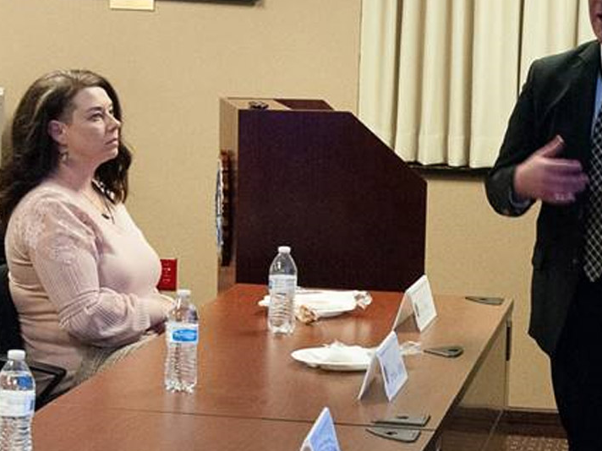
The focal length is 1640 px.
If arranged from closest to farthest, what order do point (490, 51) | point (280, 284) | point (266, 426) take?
1. point (266, 426)
2. point (280, 284)
3. point (490, 51)

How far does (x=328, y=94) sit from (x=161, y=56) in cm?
64

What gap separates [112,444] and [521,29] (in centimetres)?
344

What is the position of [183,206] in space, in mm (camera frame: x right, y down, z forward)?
(-444, -71, 6266)

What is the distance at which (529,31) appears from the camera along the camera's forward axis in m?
5.87

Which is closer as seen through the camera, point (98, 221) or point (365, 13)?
point (98, 221)

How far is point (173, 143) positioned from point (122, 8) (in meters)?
0.53

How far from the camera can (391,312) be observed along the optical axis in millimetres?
4198

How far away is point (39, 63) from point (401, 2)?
1.38 metres

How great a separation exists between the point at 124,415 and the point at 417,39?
10.5 feet

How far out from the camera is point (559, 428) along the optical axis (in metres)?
6.10

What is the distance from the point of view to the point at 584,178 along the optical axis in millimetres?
3607

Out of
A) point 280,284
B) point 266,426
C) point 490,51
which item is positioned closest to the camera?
point 266,426

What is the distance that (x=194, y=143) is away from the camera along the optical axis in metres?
6.22

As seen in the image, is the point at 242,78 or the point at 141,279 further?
the point at 242,78

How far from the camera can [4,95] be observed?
6.26 m

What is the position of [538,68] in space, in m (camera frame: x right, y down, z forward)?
(0.56, -0.37, 3.88)

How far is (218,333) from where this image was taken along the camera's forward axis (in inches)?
153

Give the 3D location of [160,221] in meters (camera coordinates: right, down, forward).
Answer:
(-0.53, -0.01, 6.30)

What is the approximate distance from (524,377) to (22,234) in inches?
96.3

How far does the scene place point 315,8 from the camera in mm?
6062

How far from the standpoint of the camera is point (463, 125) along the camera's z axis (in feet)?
19.6

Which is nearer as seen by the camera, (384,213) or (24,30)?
(384,213)
